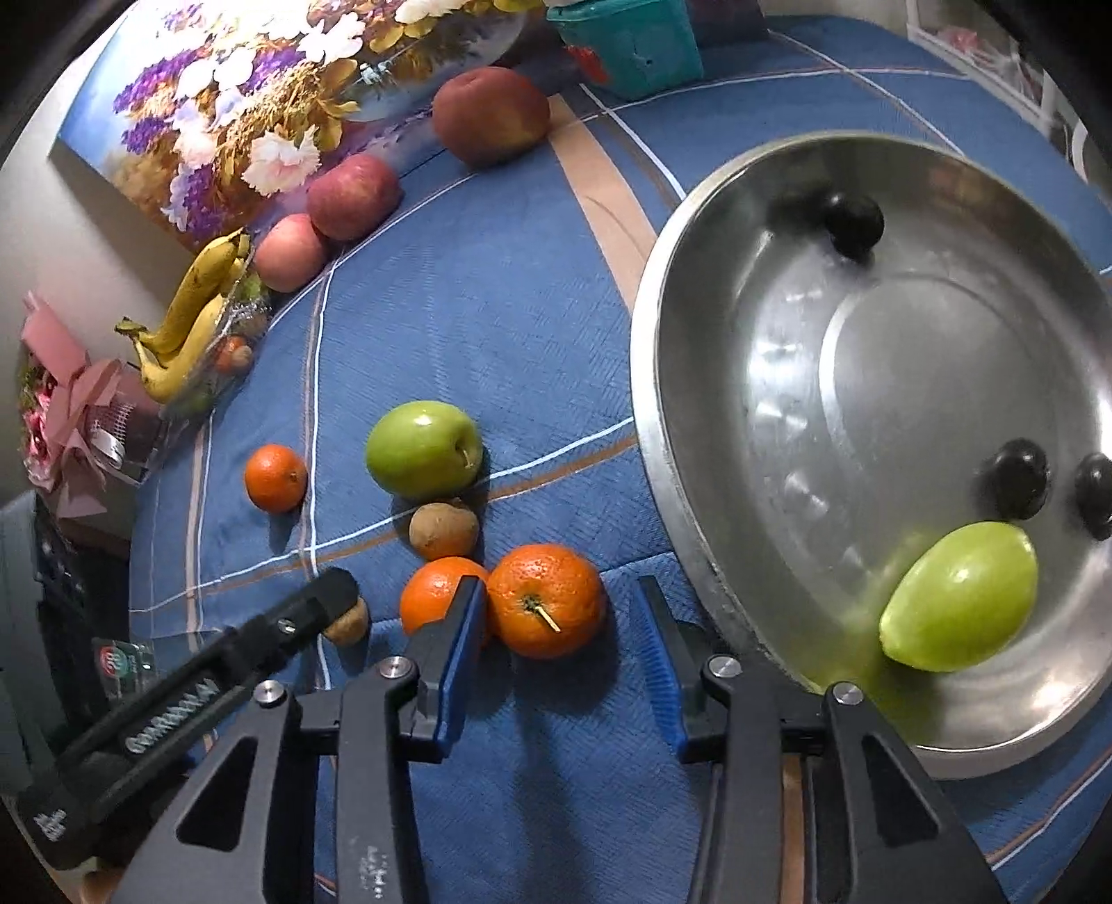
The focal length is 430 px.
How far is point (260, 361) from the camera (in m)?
0.298
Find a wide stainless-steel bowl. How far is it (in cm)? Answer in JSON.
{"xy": [824, 406], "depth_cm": 12.0}
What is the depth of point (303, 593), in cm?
13.4
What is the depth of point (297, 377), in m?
0.255
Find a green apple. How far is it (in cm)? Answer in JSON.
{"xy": [426, 447], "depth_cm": 14.4}
